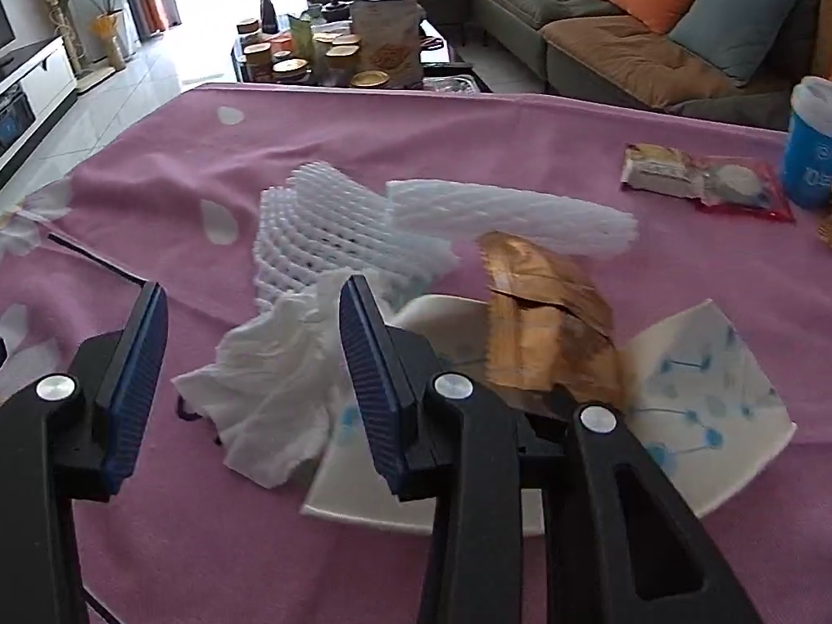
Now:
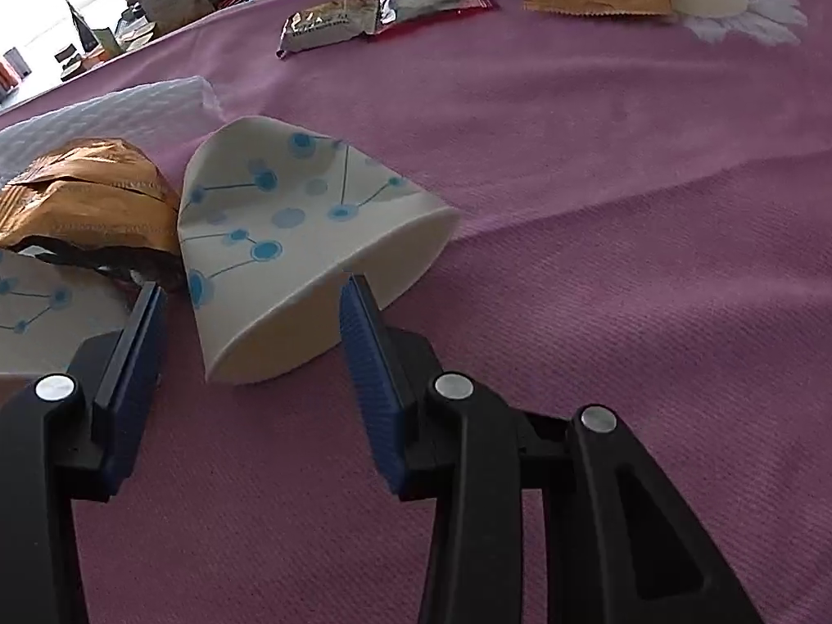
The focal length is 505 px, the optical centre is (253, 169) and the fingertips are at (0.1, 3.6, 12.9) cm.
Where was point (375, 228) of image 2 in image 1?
[771, 437]
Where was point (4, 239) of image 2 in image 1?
[532, 381]
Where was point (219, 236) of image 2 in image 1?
[679, 413]
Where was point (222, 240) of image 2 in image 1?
[682, 418]
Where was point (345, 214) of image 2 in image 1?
[749, 414]
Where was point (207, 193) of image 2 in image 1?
[673, 366]
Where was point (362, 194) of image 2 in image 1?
[753, 396]
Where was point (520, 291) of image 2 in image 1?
[800, 492]
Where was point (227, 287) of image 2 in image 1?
[685, 466]
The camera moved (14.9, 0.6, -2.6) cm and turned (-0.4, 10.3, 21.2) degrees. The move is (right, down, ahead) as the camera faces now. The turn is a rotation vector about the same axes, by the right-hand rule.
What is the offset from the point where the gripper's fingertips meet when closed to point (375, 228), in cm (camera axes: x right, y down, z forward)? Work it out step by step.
Match in image 1: (771, 437)
Lens distortion: too large to triangulate
Depth ~ 13.5 cm
Right of the camera = (x - centre x) * depth / focal length = (375 - 253) * 13.5 / 505 = 3.3 cm
Down from the camera = (y - centre y) * depth / focal length = (228 - 169) * 13.5 / 505 = 1.6 cm
Offset = (right, down, depth) - fingertips = (3.3, 1.6, 13.5) - (0.1, 3.6, 12.9) = (3.2, -2.0, 0.6) cm
If I closed now, would that point be between the fingertips? no
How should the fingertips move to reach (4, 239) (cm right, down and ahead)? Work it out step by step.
Match in image 1: (532, 381)
Lens distortion: too large to triangulate
Depth ~ 16.1 cm
Right of the camera ~ -8.8 cm
Down from the camera ~ 2.5 cm
Offset = (right, down, depth) - fingertips = (-8.8, 2.5, 16.1) - (0.1, 3.6, 12.9) = (-8.9, -1.1, 3.2) cm
If I closed now, would that point be between the fingertips? no
